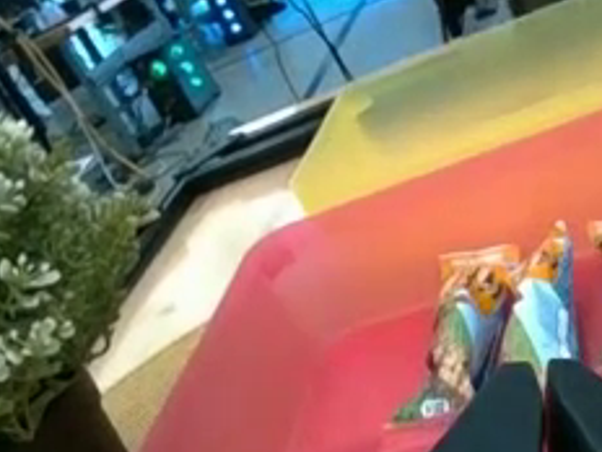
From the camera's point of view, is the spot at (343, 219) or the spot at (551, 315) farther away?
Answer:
I'd go with the spot at (343, 219).
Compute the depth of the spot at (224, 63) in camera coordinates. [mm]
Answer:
The depth is 4471 mm.
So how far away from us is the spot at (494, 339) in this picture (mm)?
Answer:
About 358 mm.
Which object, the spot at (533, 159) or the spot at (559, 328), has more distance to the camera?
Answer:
The spot at (533, 159) is the farther one.
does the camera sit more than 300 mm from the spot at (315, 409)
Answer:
yes
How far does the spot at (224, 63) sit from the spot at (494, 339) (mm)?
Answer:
Roughly 4231 mm.
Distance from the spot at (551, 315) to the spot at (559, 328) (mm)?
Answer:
They're about 8 mm apart.
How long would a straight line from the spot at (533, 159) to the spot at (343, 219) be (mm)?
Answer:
About 101 mm.
